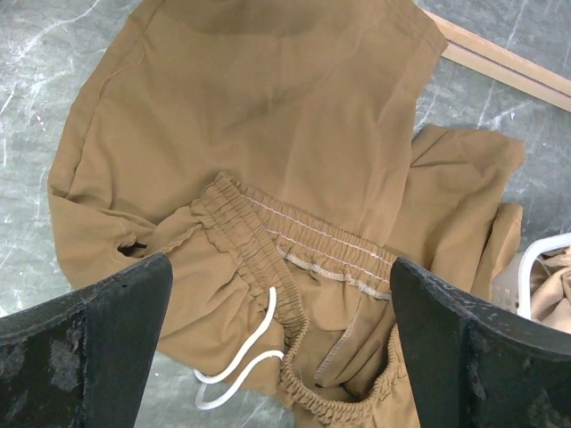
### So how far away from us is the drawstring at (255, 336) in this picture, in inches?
Approximately 12.9 in.

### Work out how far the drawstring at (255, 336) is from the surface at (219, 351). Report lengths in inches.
My estimate is 1.3 in.

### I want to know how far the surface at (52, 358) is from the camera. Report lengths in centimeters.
Maybe 7.7 cm.

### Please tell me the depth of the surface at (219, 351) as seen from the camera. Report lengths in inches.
The depth is 13.0 in.

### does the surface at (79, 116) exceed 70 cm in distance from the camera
No.

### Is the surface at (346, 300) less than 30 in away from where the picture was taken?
Yes.

